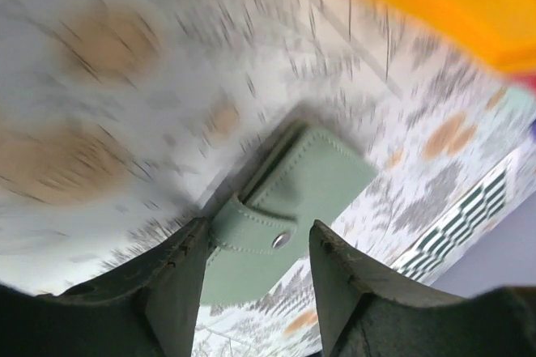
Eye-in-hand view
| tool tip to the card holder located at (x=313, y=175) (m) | 0.037 |
